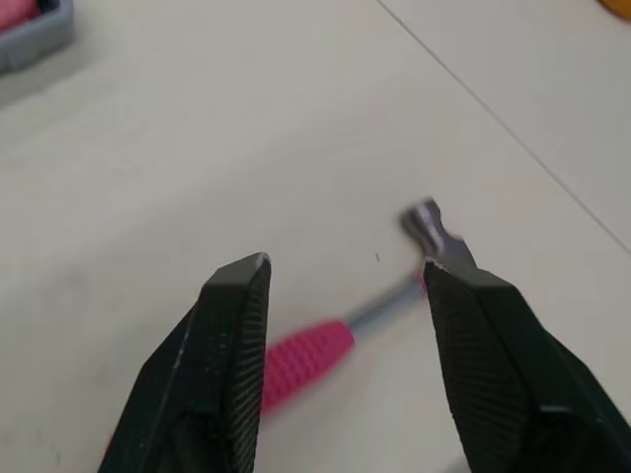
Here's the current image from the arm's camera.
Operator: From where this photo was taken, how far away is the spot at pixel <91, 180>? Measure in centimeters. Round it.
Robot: about 19 centimeters
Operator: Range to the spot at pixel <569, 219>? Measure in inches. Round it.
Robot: about 11 inches
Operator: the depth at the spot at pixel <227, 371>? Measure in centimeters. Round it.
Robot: about 6 centimeters
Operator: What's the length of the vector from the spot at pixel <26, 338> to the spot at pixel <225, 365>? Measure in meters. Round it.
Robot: about 0.14 meters
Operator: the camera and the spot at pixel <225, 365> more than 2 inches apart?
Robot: yes
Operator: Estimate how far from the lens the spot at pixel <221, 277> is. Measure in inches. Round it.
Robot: about 3 inches
